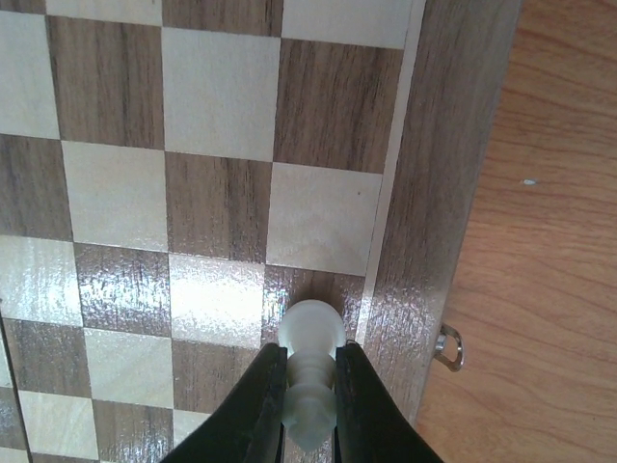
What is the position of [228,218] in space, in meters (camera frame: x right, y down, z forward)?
(-0.023, -0.004, 0.108)

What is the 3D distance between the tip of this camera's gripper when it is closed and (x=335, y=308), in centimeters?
2.4

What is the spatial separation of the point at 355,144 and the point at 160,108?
0.05m

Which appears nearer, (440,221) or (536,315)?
(440,221)

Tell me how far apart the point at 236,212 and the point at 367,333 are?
0.06 m

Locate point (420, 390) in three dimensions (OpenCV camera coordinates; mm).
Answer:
(37, 53, 124)

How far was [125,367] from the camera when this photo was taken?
12.9cm

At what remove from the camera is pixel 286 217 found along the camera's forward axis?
0.11 meters

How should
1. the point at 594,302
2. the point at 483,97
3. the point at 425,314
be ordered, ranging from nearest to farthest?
the point at 483,97 < the point at 425,314 < the point at 594,302

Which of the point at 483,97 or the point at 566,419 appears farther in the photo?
the point at 566,419

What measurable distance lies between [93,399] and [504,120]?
0.556ft

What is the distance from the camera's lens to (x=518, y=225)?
12.8 centimetres

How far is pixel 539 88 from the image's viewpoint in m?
0.11

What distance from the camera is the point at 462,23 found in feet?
0.29

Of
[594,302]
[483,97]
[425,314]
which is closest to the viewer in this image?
[483,97]

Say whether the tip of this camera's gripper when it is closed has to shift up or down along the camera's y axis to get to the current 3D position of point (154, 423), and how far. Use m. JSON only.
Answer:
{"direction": "down", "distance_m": 0.037}

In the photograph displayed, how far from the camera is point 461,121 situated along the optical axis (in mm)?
95

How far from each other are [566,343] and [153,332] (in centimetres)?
15.0

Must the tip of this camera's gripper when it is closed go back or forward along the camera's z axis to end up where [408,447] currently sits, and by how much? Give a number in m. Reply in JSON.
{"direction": "back", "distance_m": 0.044}

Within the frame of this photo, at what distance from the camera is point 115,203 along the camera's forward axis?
0.356 feet

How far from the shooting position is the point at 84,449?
5.66 inches

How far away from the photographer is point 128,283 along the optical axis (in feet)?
0.39

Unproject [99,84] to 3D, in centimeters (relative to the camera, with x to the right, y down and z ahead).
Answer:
(-5.5, -3.8, 9.8)

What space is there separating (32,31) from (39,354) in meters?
0.10

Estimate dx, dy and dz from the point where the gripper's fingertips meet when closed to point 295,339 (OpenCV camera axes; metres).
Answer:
(-0.005, -0.004, 0.008)

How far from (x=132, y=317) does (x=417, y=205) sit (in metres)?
0.10

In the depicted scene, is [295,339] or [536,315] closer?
[295,339]
